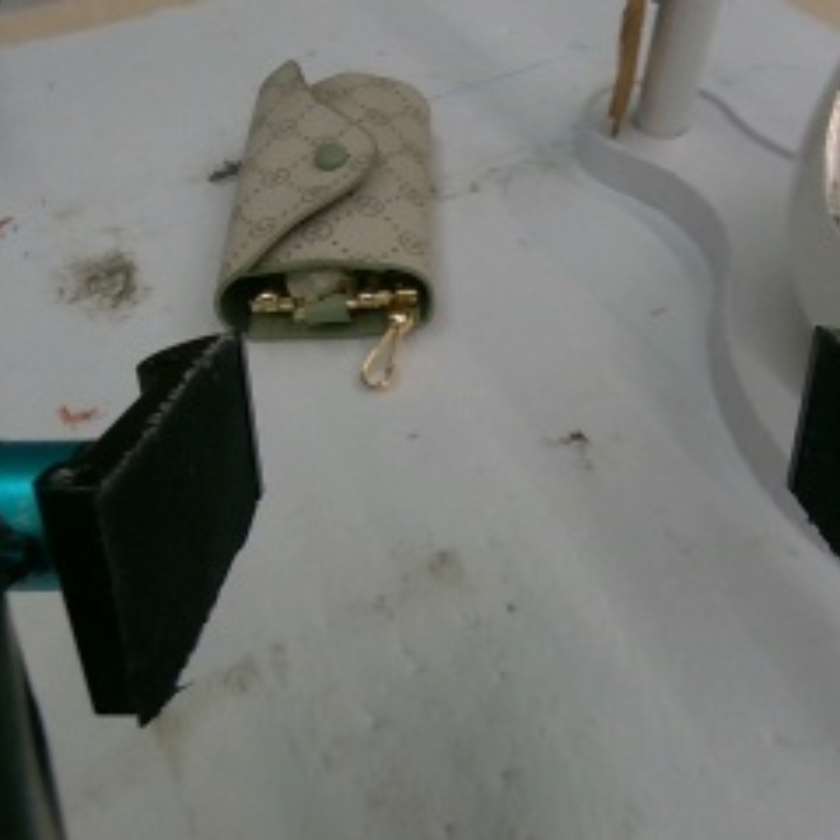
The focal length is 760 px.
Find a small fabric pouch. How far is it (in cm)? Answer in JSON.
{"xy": [323, 278], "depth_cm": 21.5}
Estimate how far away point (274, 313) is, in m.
0.229
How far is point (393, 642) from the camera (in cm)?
17.1
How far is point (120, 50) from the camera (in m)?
0.336
